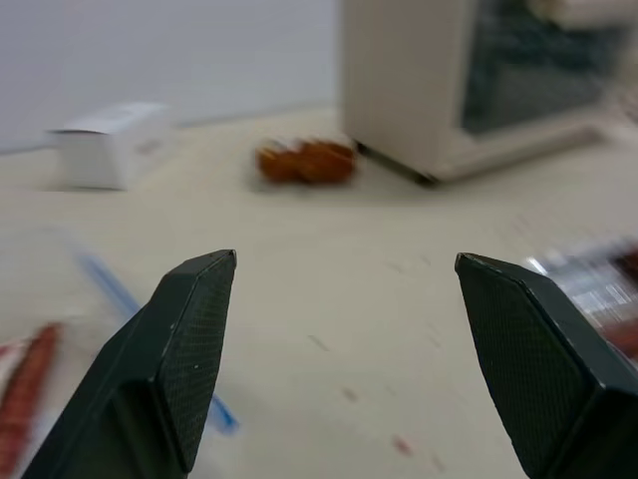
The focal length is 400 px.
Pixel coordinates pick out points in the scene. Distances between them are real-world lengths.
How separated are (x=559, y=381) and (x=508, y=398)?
1.6 centimetres

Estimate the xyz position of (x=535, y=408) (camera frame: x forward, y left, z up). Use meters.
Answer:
(0.068, -0.038, -0.029)

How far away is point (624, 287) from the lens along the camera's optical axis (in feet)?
0.842

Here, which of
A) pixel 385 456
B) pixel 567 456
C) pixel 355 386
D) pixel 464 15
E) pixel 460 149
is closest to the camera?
pixel 567 456

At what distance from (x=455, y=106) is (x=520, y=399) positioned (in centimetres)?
32.6

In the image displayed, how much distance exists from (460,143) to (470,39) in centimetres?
9.1

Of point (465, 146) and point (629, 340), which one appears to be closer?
point (629, 340)

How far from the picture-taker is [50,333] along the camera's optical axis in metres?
0.251

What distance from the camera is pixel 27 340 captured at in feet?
0.834

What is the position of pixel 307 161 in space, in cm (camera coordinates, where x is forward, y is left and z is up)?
(41.8, 0.9, 8.4)

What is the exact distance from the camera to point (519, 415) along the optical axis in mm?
73

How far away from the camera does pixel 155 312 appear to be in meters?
0.069

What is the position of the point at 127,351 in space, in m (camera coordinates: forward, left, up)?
(0.062, 0.030, -0.018)

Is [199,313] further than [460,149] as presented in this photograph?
No

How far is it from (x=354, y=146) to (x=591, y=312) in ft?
1.109

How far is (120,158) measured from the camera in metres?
0.451

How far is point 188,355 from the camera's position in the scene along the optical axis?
0.230ft

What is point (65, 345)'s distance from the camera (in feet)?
0.815

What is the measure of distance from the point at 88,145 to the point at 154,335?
1.496ft

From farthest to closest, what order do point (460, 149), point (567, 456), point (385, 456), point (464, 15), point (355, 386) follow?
point (460, 149)
point (464, 15)
point (355, 386)
point (385, 456)
point (567, 456)

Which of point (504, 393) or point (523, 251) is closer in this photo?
point (504, 393)

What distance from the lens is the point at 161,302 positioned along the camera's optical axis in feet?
0.232
